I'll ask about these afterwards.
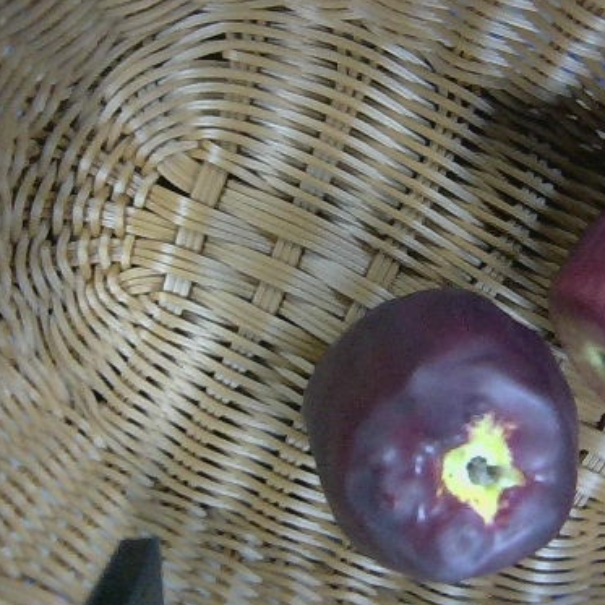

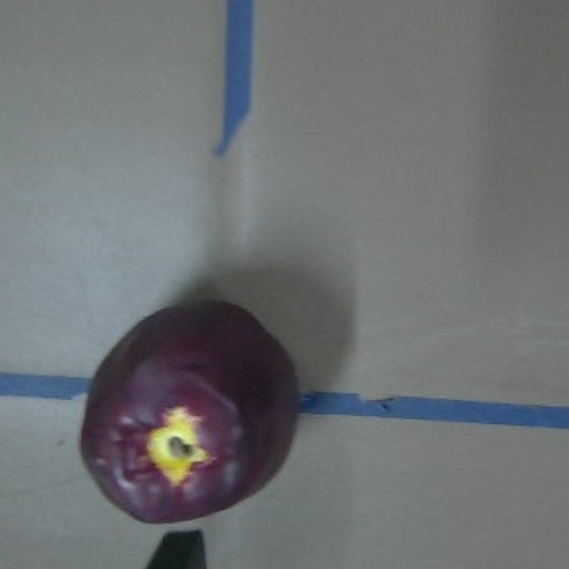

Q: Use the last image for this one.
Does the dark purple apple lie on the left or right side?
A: left
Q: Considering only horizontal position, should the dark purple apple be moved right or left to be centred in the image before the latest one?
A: left
